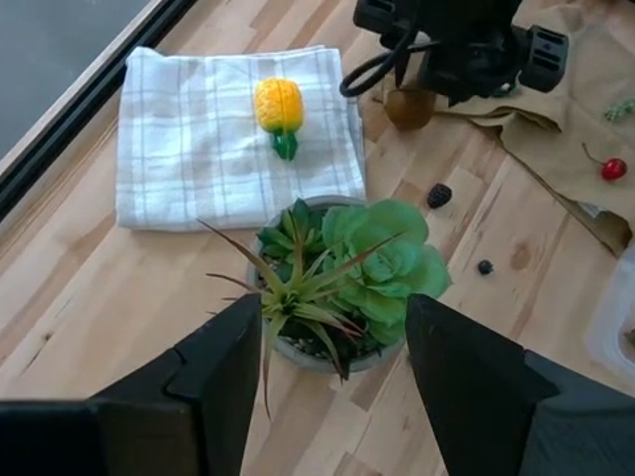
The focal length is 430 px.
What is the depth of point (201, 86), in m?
0.460
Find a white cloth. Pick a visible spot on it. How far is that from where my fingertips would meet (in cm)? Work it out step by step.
Where the fingertips would meet: pixel (342, 316), depth ~ 11.0 cm
White cloth: pixel (204, 172), depth ~ 43.4 cm
Ahead = object depth - fingertip depth = 43.4 - 11.0 = 32.4 cm
Right of the fingertips ~ -11.0 cm
Down from the fingertips ~ -8.9 cm
Straight-line distance = sqrt(ahead**2 + right**2 + down**2) = sqrt(32.4**2 + (-11.0)**2 + (-8.9)**2) = 35.4 cm
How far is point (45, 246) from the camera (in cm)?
42.4
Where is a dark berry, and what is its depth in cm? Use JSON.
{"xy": [439, 196], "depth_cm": 45.2}
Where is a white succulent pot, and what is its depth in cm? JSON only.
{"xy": [316, 364], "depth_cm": 29.8}
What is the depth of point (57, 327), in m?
0.406
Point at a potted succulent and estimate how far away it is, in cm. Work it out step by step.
Position in the image: (343, 258)
Opposite edges: (310, 198), (354, 370)
Size in the image = sqrt((354 - 310)**2 + (370 - 198)**2) = 178 px
Physical size ~ 12.7 cm
Distance from the camera = focal length * physical size / size in the image = 430 * 12.7 / 178 = 30.7 cm
